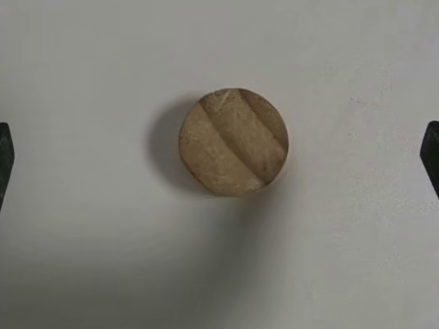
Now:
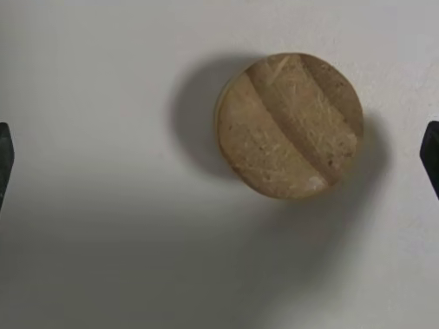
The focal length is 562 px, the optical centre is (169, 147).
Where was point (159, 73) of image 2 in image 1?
[138, 112]
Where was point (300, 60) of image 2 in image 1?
[239, 93]
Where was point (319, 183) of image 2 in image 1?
[256, 183]
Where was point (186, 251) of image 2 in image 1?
[161, 253]
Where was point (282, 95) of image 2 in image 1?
[225, 117]
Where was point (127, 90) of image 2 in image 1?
[114, 126]
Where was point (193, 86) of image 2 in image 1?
[164, 122]
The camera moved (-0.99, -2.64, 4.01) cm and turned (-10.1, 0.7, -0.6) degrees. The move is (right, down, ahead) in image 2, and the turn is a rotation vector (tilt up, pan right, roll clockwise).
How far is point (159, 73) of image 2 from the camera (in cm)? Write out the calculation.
Match in image 1: (138, 112)
Lens distortion: small
Corrected for the turn = (138, 112) rotated by (10.1, -0.7, 0.6) degrees = (131, 10)
Disparity in y = 10 - 73 = -63 px
Pixels from centre = 10 - 147 = -137 px
Depth = (focal length × move down - pixels from centre × move ahead) / disparity = (562 × (-2.64) - (-137) × 4.01) / (-63) = (-1483.68 - (-549.37)) / (-63) = -934.31 / (-63) = 14.8 cm
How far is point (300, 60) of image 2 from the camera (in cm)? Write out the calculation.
Match in image 1: (239, 93)
Lens distortion: small
Corrected for the turn = (239, 93) rotated by (10.1, -0.7, 0.6) degrees = (235, -9)
Disparity in y = -9 - 60 = -69 px
Pixels from centre = -9 - 147 = -156 px
Depth = (focal length × move down - pixels from centre × move ahead) / disparity = (562 × (-2.64) - (-156) × 4.01) / (-69) = (-1483.68 - (-625.56)) / (-69) = -858.12 / (-69) = 12.4 cm
